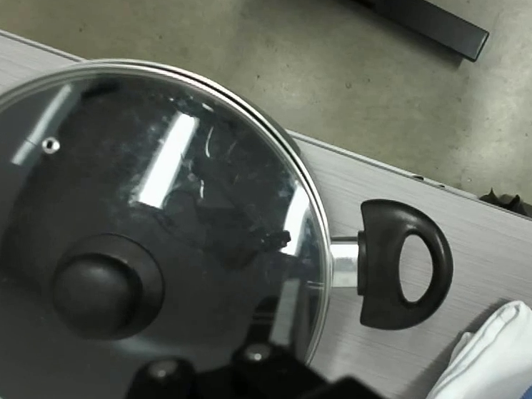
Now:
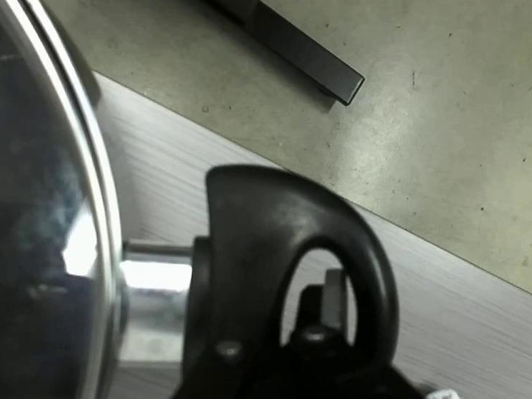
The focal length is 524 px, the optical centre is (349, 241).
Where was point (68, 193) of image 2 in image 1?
[307, 217]
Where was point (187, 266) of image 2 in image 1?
[356, 245]
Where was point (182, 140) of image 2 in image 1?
[345, 168]
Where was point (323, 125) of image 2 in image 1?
[454, 82]
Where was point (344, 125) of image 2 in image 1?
[473, 79]
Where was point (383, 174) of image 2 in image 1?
[515, 119]
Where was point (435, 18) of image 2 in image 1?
out of view
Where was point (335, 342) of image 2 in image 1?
on the gripper
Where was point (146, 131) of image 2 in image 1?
[326, 166]
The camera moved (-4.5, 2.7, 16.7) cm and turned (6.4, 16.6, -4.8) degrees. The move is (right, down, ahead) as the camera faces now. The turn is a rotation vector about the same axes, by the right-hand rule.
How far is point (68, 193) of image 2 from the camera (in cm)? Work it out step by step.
Match in image 1: (307, 217)
Lens distortion: small
With the camera's turn undone = (307, 217) rotated by (-6.4, -16.6, 4.8) degrees = (146, 266)
Parallax in x = 146 - 68 = 78 px
Pixels from centre = 146 - 349 = -203 px
Depth = (focal length * move right - pixels from centre * move ahead) / parallax = (524 * (-4.5) - (-203) * 16.7) / 78 = (-2358 - (-3390.1)) / 78 = 1032.1 / 78 = 13.2 cm
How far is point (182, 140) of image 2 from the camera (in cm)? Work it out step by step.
Match in image 1: (345, 168)
Lens distortion: small
With the camera's turn undone = (345, 168) rotated by (-6.4, -16.6, 4.8) degrees = (193, 219)
Parallax in y = 219 - 140 = 79 px
Pixels from centre = 219 - 241 = -22 px
Depth = (focal length * move down - pixels from centre * move ahead) / parallax = (524 * 2.7 - (-22) * 16.7) / 79 = (1414.8 - (-367.4)) / 79 = 1782.2 / 79 = 22.6 cm
